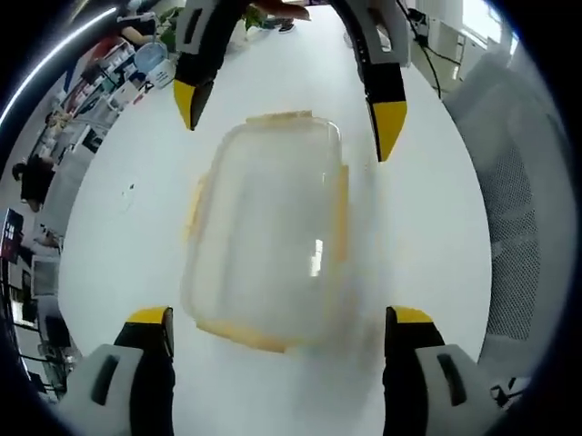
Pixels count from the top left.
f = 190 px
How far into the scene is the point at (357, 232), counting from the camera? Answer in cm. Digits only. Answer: 18.0
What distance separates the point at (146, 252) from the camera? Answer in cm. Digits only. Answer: 22.6
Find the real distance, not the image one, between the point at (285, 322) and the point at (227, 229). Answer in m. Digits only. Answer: 0.117
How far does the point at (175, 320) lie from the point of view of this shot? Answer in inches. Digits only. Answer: 7.2
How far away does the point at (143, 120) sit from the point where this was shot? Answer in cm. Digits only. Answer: 40.6
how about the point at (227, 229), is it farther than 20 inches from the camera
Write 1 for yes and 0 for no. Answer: 0
